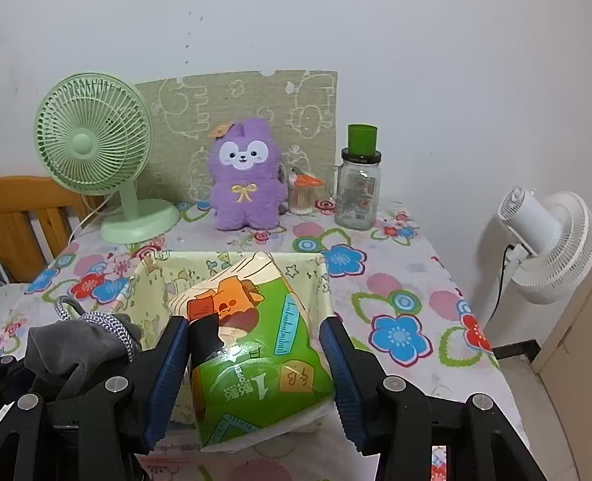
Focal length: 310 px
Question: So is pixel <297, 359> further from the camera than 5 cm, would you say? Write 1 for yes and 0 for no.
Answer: 1

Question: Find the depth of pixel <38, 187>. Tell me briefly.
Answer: Estimated at 59.3 cm.

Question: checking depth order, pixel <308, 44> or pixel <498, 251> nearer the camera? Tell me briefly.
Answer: Pixel <308, 44> is closest.

